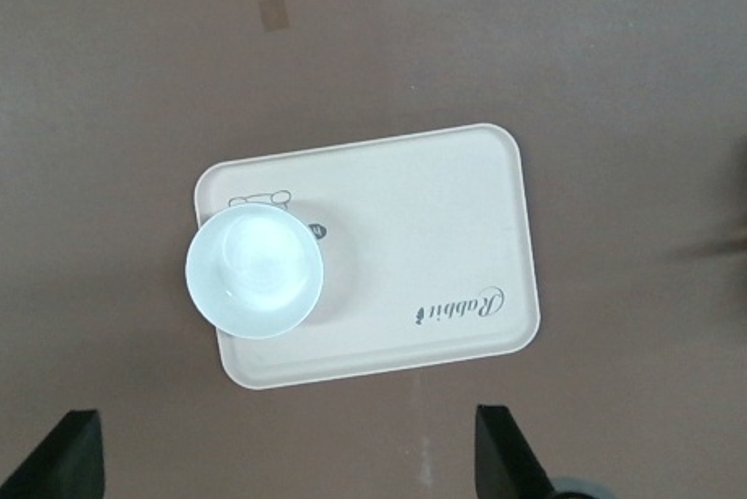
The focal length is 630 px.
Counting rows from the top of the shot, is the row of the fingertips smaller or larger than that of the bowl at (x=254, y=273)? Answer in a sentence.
The row number is larger for the fingertips.
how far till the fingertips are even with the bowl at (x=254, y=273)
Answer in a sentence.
Depth-wise, along the approach, the bowl at (x=254, y=273) lies in front of the fingers by 0.417 m.
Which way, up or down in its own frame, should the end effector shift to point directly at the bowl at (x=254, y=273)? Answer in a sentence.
In the gripper frame, pointing straight at the bowl at (x=254, y=273) requires the gripper to move down.
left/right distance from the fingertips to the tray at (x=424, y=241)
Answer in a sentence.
Laterally, the tray at (x=424, y=241) lies away from the gripper tips by 0.098 m to the right.
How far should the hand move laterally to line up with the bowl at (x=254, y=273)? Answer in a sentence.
Measured left/right from the fingertips, the bowl at (x=254, y=273) sits 0.062 m to the left.
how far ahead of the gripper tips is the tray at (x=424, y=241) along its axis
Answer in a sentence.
The remaining forward travel before the fingers are even with the tray at (x=424, y=241) is 0.432 m.
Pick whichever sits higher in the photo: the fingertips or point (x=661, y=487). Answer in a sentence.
In the photo, the fingertips appear higher than point (x=661, y=487).
